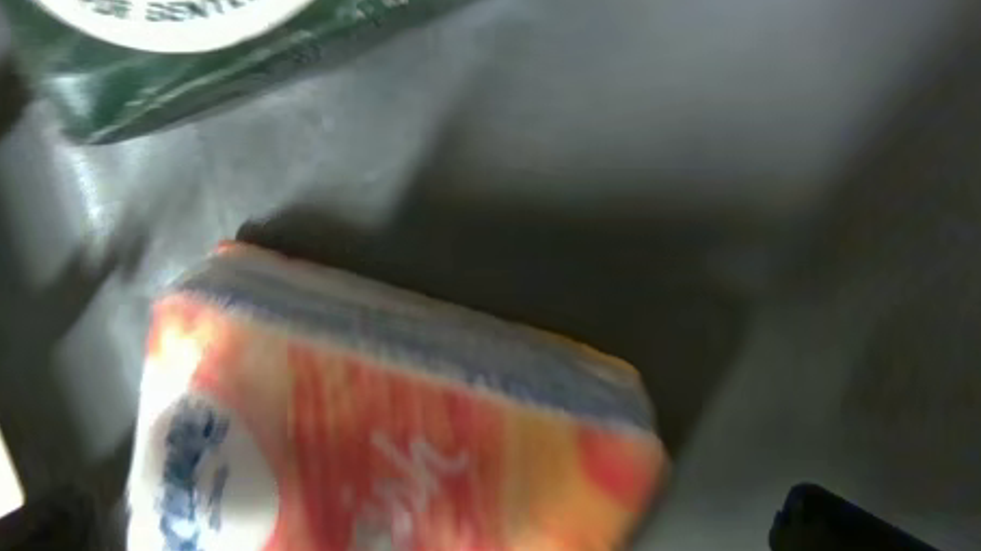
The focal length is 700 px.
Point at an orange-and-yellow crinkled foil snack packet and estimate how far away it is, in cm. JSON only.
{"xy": [398, 474], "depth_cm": 9.7}
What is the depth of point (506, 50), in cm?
10.3
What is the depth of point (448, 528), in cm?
9.8
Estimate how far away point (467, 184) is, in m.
0.110
